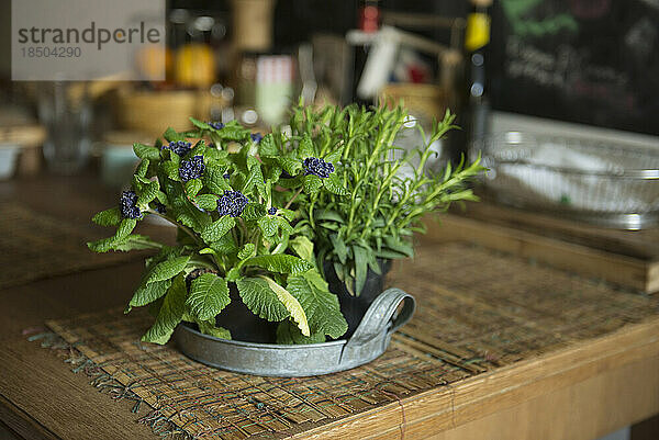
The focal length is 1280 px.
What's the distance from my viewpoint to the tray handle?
1.45 meters
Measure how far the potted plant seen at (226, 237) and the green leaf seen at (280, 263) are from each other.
0.07 meters
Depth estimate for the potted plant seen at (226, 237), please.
1.41 meters
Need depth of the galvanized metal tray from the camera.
1.44 meters
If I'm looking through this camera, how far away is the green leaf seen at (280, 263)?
1.40 meters
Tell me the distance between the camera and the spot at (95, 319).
1.62 meters
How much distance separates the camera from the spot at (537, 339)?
1.60 meters
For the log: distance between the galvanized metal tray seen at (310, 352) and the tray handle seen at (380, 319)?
0.09 meters
